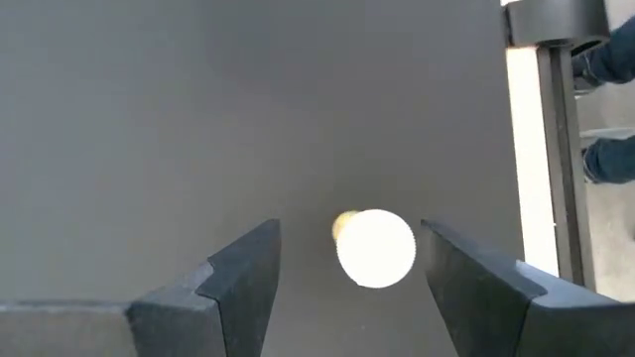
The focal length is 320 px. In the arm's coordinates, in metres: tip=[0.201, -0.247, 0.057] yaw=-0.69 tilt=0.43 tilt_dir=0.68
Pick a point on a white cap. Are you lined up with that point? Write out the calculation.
White cap: at (375, 237)
Going straight down, the gripper lands at: (347, 235)
Error right in the image ≈ 0.010 m
Error up in the image ≈ -0.001 m
Image right, in the arm's axes = (cos(yaw), sin(yaw)) = (cos(-0.69), sin(-0.69)) = (0.771, -0.637)
Image up, in the arm's axes = (-sin(yaw), cos(yaw)) = (0.637, 0.771)
Move = error right · image right + error up · image up = 0.010 · (0.771, -0.637) + (-0.001) · (0.637, 0.771) = (0.007, -0.007) m
New position = tip + move = (0.201, -0.247) + (0.007, -0.007) = (0.208, -0.254) m
Distance to move = √(0.007² + (-0.007)²) = 0.010 m
Lined up (within 0.02 m)? 0.010 < 0.02, so yes
